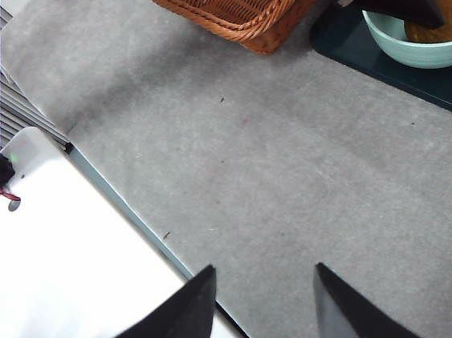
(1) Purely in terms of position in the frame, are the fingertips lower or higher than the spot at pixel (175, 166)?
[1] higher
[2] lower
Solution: [2]
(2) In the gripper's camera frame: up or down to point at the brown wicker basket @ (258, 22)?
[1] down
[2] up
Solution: [2]
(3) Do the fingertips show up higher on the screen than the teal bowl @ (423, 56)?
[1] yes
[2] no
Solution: [2]
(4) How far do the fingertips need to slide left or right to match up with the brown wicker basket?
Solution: 0.5 cm left
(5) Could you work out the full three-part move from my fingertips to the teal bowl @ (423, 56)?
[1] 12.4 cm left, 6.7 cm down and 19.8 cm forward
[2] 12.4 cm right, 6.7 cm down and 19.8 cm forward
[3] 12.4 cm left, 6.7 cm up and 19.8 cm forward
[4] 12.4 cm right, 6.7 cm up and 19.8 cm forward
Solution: [4]
